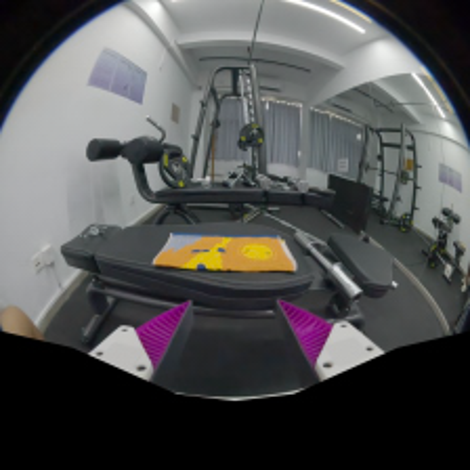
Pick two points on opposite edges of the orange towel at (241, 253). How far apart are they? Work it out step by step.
Physical span: about 36.7 cm
Edge pixels: (160, 252), (290, 255)
Span in pixels = sqrt((290 - 160)^2 + (255 - 252)^2) = 130 px
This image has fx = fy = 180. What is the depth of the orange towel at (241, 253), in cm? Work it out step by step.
Distance from the camera = focal length * physical span / span in pixels = 180 * 36.7 / 130 = 50.8 cm
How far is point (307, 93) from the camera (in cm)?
348.8
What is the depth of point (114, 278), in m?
0.47
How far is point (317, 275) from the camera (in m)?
0.54
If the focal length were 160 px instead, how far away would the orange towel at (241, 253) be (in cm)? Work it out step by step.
Distance from the camera = focal length * physical span / span in pixels = 160 * 36.7 / 130 = 45.2 cm
